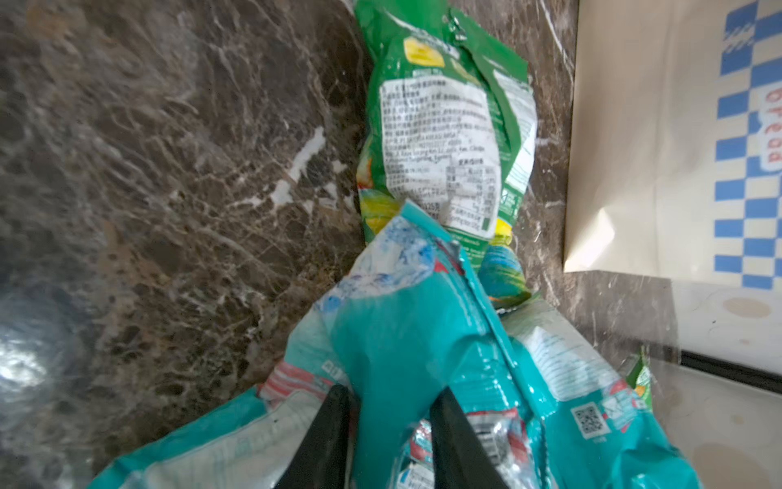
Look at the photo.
how far left right up down to get on the green packet at (452, 116)
(in centimetres) Answer in JSON. Use signs: + is left and down.
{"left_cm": -2.6, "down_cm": -8.1}
how much further does the gripper need to advance to be level with the green packet at (452, 116)
(in centimetres) Answer in JSON.
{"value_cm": 5.7}
